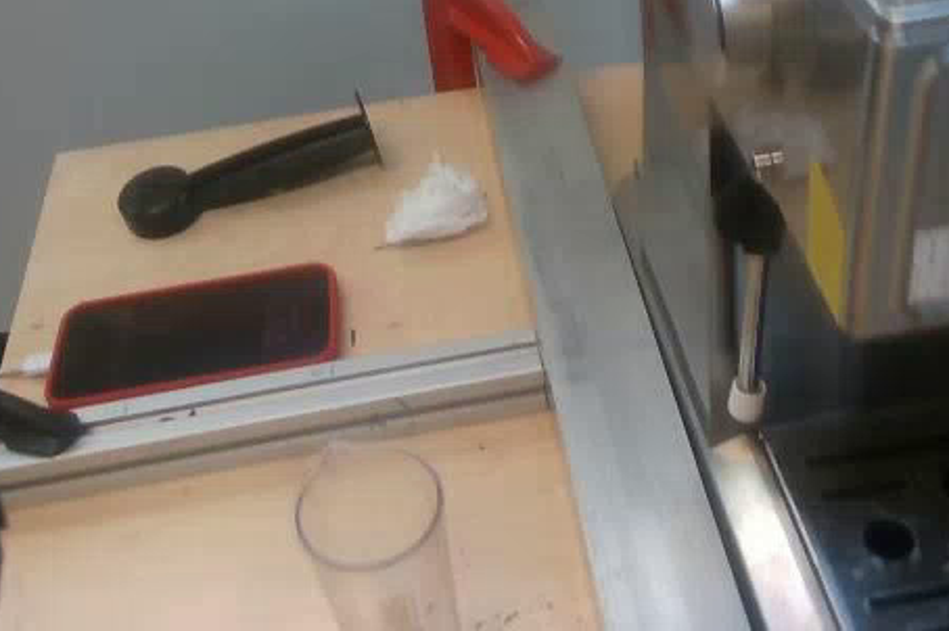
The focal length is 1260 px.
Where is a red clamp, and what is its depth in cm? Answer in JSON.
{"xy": [479, 26], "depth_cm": 77.1}
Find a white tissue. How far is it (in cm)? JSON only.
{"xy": [437, 203], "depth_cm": 70.8}
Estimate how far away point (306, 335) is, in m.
0.649
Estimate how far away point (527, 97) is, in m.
0.732
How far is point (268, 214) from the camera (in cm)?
75.7
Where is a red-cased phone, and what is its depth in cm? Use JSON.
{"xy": [197, 335], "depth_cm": 66.0}
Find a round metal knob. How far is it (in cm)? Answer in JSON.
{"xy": [751, 5], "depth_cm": 34.1}
